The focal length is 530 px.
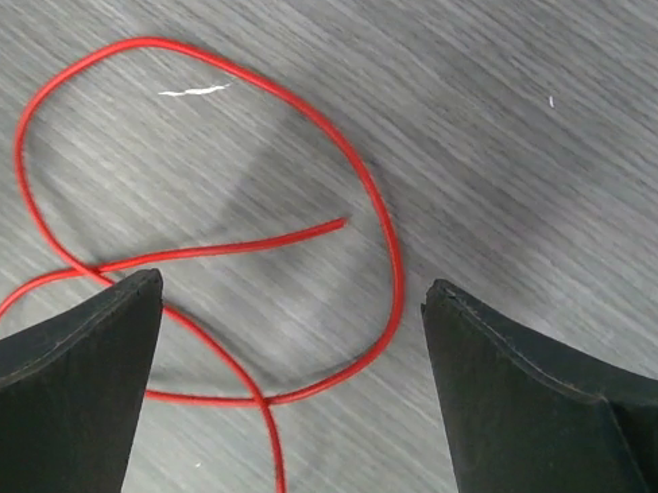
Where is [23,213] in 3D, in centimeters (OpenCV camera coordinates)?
(-12.2, -1.3, 20.2)

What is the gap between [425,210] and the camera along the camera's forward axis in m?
0.168

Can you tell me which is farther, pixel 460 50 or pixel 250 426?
pixel 250 426

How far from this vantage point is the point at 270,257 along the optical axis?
18.4 centimetres

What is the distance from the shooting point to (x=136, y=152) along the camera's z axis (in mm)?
185

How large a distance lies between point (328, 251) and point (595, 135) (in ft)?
0.285

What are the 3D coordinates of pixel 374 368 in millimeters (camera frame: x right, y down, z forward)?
(15, 42, 185)

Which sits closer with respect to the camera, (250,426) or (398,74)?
(398,74)

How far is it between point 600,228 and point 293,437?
0.128 m

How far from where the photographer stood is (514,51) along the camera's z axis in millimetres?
151

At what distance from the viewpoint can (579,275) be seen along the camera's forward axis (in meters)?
0.163

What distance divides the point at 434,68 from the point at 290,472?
15.4 centimetres

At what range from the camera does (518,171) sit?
0.159 meters

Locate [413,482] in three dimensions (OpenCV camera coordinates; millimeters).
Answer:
(30, 84, 193)

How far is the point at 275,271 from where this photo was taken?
184mm

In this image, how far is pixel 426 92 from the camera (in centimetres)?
15.9

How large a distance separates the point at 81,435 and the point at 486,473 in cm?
7.7

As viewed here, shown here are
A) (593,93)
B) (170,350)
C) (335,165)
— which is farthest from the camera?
(170,350)

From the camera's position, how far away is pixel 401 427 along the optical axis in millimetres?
189

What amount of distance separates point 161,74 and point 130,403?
110mm

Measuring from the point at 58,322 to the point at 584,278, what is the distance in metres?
0.144

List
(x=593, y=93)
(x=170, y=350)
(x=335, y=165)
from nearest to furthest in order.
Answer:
(x=593, y=93), (x=335, y=165), (x=170, y=350)

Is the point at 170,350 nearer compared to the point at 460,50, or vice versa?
the point at 460,50
